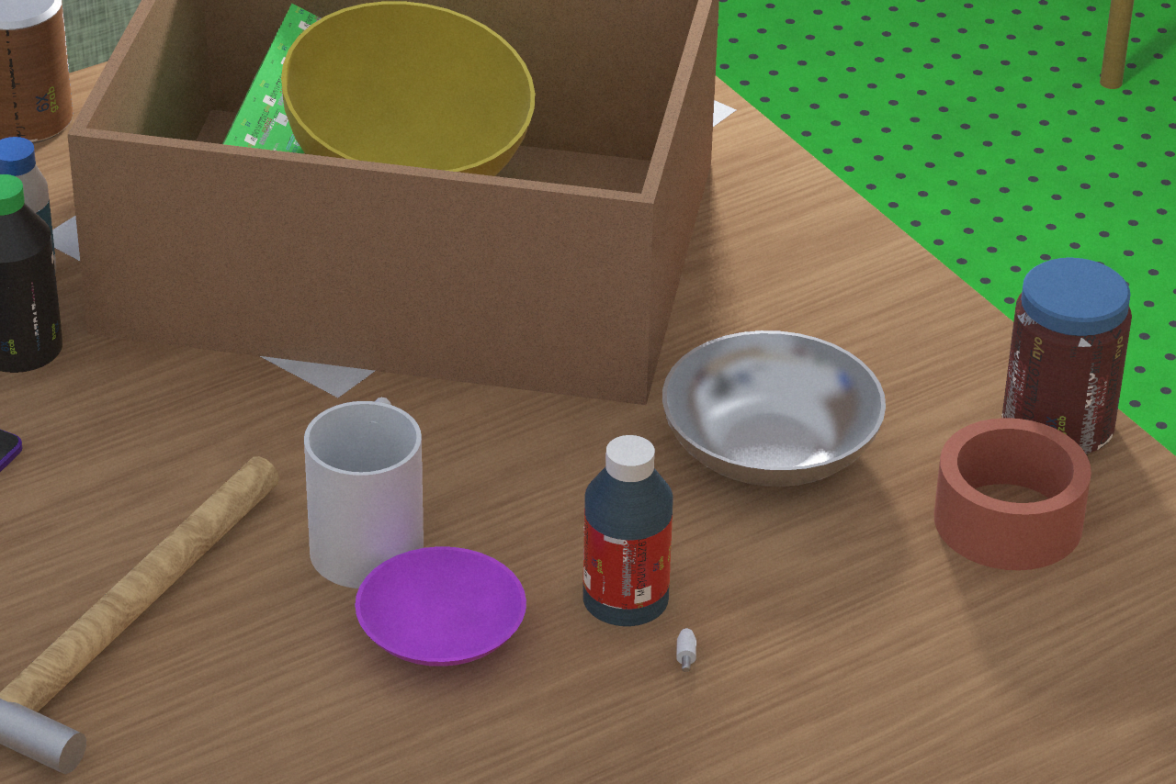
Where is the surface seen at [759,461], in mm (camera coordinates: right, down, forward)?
(115, 47, 2170)

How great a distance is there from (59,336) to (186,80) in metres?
0.263

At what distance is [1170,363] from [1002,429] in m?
1.524

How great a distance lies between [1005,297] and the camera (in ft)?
12.131

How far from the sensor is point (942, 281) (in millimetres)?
2340

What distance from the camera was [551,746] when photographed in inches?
77.17

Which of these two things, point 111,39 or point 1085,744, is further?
point 111,39

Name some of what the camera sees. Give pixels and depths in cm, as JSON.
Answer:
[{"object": "mug", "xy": [362, 488], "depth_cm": 201.7}, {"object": "plug", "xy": [686, 649], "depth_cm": 201.2}]

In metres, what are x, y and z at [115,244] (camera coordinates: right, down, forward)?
(-0.326, -0.102, 2.219)

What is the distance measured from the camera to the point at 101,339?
2.270 meters

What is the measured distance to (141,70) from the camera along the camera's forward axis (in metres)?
2.289

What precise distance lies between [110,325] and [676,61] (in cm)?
46.5

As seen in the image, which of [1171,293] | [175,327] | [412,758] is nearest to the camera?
[412,758]

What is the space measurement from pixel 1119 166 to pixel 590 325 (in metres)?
1.853

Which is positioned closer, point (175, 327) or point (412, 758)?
point (412, 758)

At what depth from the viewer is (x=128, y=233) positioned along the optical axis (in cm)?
221.1

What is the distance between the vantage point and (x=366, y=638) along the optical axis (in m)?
2.033

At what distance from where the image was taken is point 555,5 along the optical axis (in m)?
2.380
